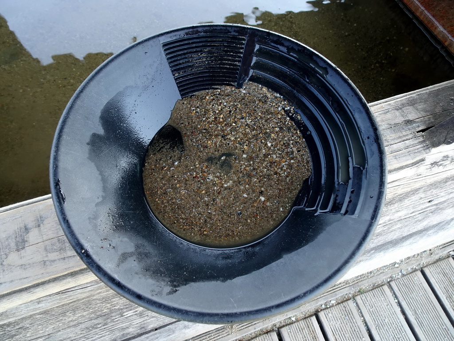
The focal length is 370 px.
**dist the black gold pan @ <180, 263> to the wet sand in pan @ <226, 165>? Report lengths in mm.**
136 millimeters

**distance pixel <111, 7> and pixel <126, 9>
Report lengths in mm.**
25 millimeters

**What is the depth value of the wet sand in pan @ <226, 165>? Report lengths in mm.**
441 millimeters

**How far apart, point to point, are pixel <359, 220> and pixel <26, 144>? Report lengths in mm.**
483 millimeters

**Of the black gold pan @ <180, 263> and pixel <126, 9>, which has the smaller depth?**
The black gold pan @ <180, 263>

**Tell which is farther away: pixel <359, 220> or pixel <111, 7>.**
Pixel <111, 7>

**How far is pixel <26, 144> from me, looking through this camera? Report lengths in mm.**
552 millimeters

